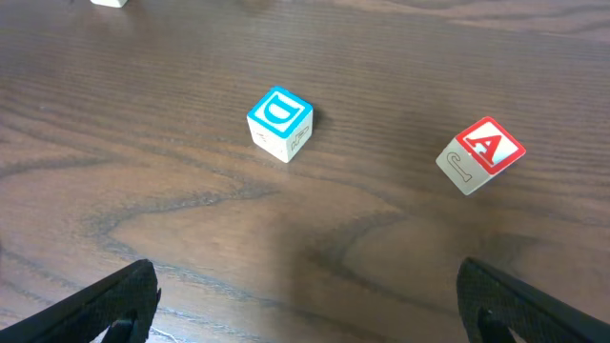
Check: the surface at x=437, y=54 nearer than 30 centimetres to camera?
Yes
Check: the surface at x=67, y=261 nearer than 10 centimetres to camera?
No
Check: the surface at x=395, y=188 nearer than 11 centimetres to camera?
No
Check: the surface at x=436, y=32 nearer than 12 centimetres to camera?
No
